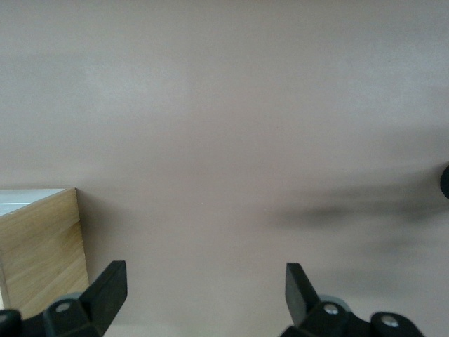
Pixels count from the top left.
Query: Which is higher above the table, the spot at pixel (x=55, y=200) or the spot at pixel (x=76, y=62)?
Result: spot at pixel (x=55, y=200)
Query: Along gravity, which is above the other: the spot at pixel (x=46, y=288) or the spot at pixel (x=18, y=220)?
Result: spot at pixel (x=18, y=220)
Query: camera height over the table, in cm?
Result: 54.1
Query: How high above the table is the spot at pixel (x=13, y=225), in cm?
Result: 16.3
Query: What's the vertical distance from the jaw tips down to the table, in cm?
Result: 39.2
